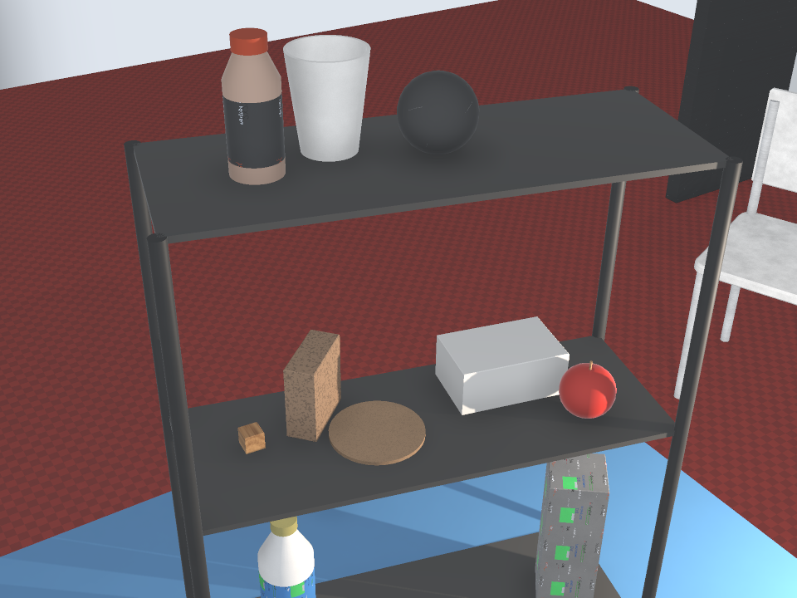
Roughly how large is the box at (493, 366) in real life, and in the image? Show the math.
Real size ≈ 14.4 cm
Edge pixels: (437, 377), (567, 353)
Size in the image = √((567 − 437)² + (377 − 353)²) = 132 px
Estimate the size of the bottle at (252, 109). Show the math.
Real size ≈ 12.6 cm
Edge pixels: (248, 29), (257, 184)
Size in the image = √((257 − 248)² + (184 − 29)²) = 155 px
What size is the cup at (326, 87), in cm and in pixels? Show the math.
Real size ≈ 11.2 cm
Edge pixels: (326, 35), (326, 161)
Size in the image = 161 − 35 = 126 px
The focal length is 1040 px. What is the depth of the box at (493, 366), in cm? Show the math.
Depth = focal length × real size ÷ size in the image = 1040 × 14.4 ÷ 132 = 113.5 cm
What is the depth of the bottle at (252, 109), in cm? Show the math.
Depth = focal length × real size ÷ size in the image = 1040 × 12.6 ÷ 155 = 84.5 cm
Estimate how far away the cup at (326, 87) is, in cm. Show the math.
Depth = focal length × real size ÷ size in the image = 1040 × 11.2 ÷ 126 = 92.4 cm
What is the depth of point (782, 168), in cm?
303.0
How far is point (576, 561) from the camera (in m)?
1.225
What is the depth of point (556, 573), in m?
1.238
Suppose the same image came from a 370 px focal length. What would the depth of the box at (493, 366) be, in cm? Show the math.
Depth = focal length × real size ÷ size in the image = 370 × 14.4 ÷ 132 = 40.4 cm
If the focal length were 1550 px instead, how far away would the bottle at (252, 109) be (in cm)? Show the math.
Depth = focal length × real size ÷ size in the image = 1550 × 12.6 ÷ 155 = 126.0 cm
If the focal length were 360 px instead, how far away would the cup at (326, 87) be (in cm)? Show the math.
Depth = focal length × real size ÷ size in the image = 360 × 11.2 ÷ 126 = 32.0 cm
